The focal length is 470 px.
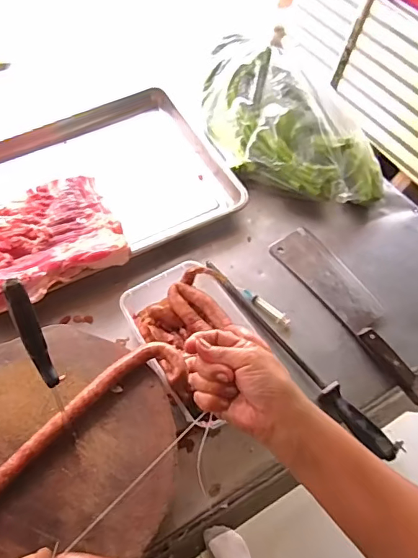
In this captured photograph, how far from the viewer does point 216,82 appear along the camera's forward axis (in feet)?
3.183

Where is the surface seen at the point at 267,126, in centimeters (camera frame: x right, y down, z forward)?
(10.0, -28.7, 93.1)

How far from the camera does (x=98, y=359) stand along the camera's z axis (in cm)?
68.0

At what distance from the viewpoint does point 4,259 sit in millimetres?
769

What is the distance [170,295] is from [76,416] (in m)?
0.258

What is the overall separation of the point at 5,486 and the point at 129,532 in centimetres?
16.8

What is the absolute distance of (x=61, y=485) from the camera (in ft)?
1.887

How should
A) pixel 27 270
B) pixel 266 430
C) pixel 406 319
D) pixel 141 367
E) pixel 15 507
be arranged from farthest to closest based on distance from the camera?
1. pixel 406 319
2. pixel 27 270
3. pixel 141 367
4. pixel 15 507
5. pixel 266 430

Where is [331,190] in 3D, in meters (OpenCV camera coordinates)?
(0.216, -0.164, 0.933)

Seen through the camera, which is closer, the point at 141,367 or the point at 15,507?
the point at 15,507

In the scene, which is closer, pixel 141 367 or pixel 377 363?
pixel 141 367

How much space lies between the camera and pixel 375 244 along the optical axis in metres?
0.959

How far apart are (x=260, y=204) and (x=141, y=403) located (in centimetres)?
48.2

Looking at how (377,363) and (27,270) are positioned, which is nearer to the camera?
(27,270)

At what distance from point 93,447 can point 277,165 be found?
61.9cm

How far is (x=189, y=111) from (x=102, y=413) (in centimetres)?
64.7

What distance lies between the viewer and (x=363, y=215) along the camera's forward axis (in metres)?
0.964

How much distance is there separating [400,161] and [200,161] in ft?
2.538

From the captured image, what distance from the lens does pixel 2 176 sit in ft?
3.034

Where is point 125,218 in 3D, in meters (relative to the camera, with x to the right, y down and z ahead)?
(-0.171, -0.118, 0.908)

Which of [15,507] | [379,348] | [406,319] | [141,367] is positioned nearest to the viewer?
[15,507]

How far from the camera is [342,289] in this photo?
0.879 metres

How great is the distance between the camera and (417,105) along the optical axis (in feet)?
4.593
